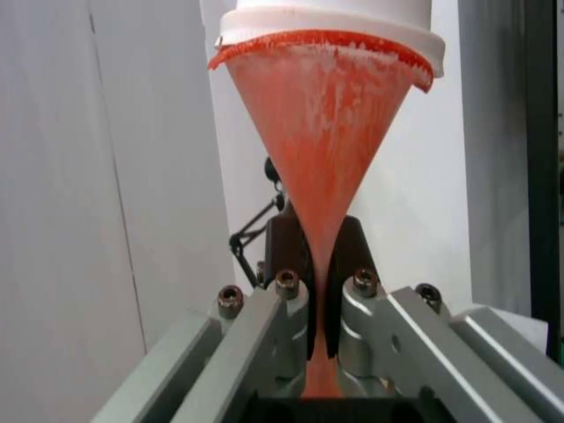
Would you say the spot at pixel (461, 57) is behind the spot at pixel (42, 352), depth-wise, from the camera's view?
No
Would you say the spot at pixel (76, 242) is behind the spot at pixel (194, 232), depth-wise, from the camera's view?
No
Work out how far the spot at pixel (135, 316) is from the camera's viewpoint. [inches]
The spot at pixel (135, 316) appears at a camera distance of 40.0 inches.
